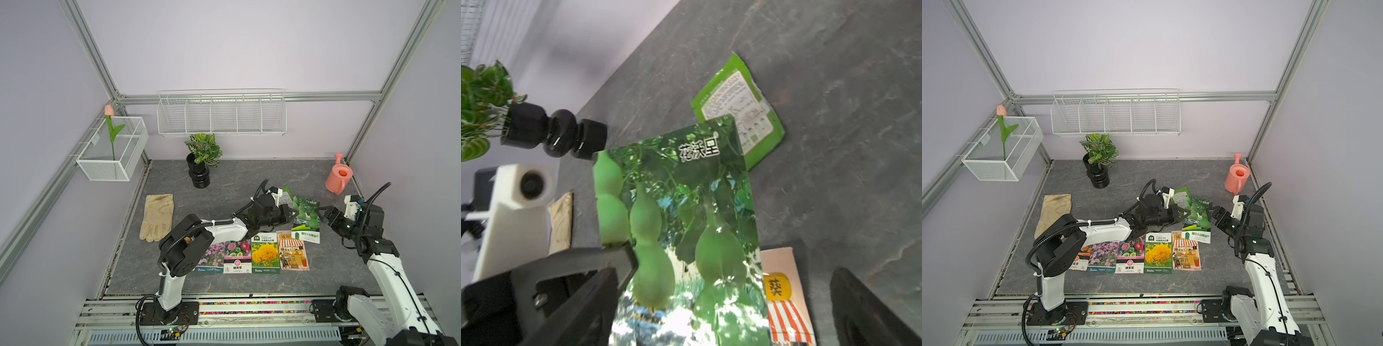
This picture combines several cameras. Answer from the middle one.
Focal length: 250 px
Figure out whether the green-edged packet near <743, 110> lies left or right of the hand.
Right.
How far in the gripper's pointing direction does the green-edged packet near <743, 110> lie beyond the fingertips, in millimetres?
~239 millimetres.
